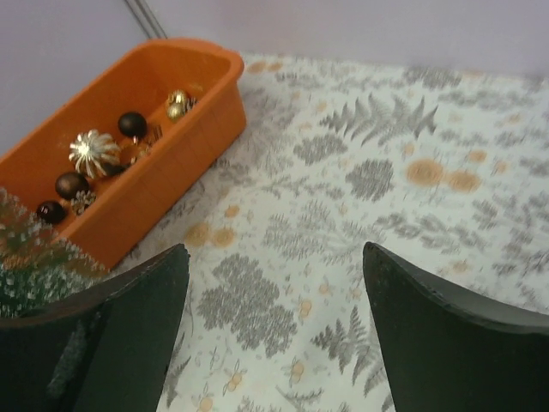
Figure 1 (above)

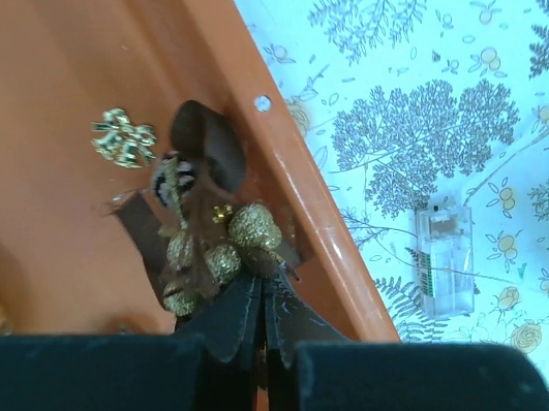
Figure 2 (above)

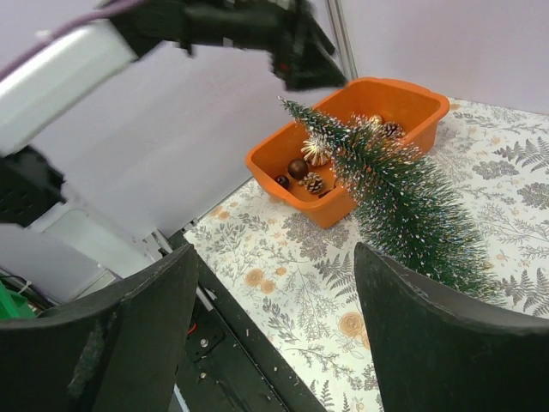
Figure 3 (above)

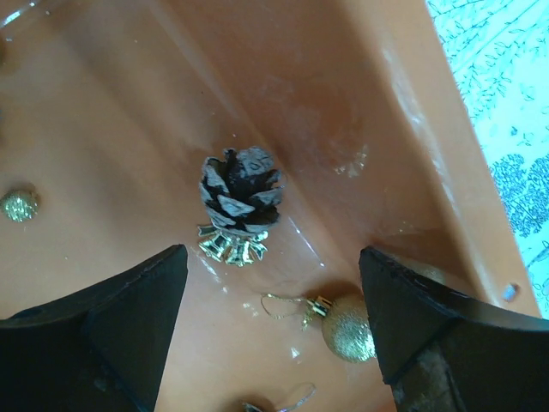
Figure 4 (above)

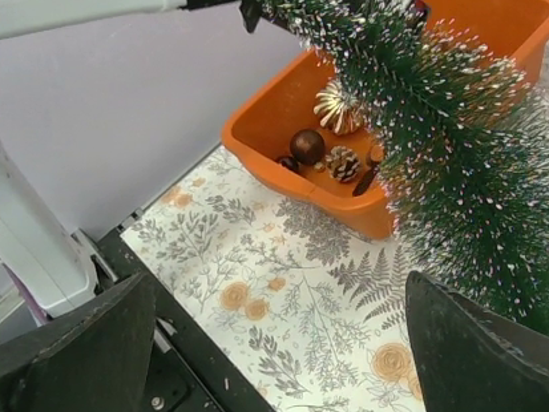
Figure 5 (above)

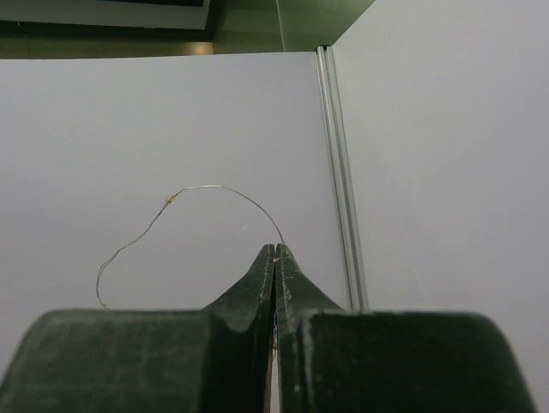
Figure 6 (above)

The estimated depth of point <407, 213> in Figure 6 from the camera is 54.4 cm.
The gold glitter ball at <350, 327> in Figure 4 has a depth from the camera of 18.5 cm.
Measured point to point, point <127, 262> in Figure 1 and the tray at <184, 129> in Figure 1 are 19.4 cm apart.
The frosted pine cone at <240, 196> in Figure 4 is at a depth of 15.1 cm.
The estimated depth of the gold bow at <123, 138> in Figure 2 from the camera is 23.7 cm.
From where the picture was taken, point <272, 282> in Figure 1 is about 36.5 cm away.
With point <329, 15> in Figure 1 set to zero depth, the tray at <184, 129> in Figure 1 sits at -9.5 cm.
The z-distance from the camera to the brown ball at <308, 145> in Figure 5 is 70.1 cm.
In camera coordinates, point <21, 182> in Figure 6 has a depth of 56.9 cm.
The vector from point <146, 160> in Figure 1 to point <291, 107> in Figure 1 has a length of 24.7 cm.
